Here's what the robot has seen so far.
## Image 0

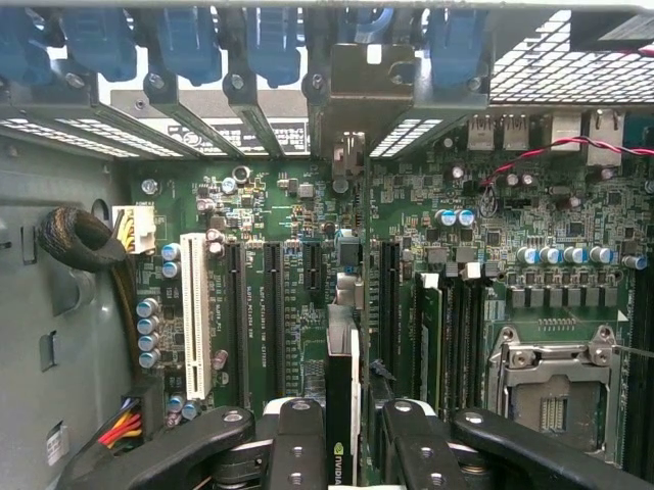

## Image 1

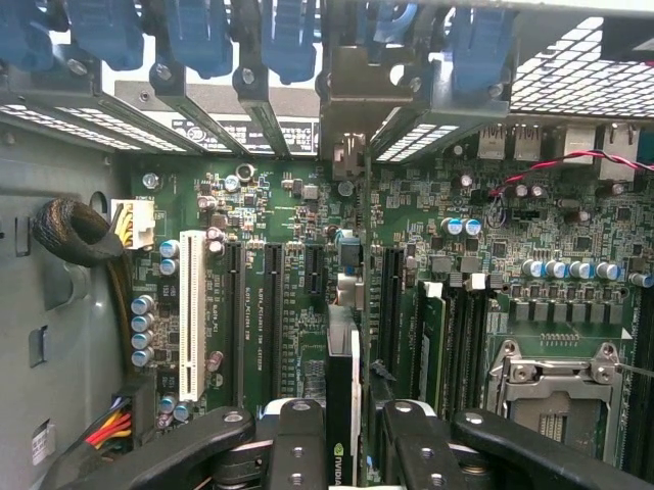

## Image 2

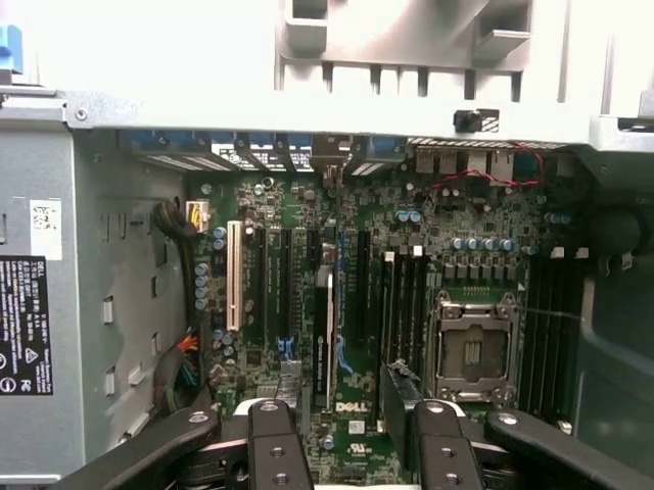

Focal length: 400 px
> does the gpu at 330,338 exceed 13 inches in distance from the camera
No.
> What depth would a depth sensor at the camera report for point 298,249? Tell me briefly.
Roughly 12.8 inches from the viewpoint.
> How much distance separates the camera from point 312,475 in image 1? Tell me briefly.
3.0 inches.
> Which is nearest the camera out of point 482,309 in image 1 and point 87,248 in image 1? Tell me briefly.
Point 87,248 in image 1.
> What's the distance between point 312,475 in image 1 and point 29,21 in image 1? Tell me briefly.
It's about 4.4 inches.
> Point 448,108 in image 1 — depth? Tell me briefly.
Maybe 3.9 inches.
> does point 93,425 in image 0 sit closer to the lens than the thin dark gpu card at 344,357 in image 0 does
No.
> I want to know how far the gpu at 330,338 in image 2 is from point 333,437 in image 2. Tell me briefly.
About 5.3 inches, straight-line.
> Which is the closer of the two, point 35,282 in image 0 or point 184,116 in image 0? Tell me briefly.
Point 184,116 in image 0 is the nearer one.
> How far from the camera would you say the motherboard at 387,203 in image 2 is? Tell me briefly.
12.8 inches from the camera.
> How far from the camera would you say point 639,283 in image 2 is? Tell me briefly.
I'd estimate 11.1 inches.
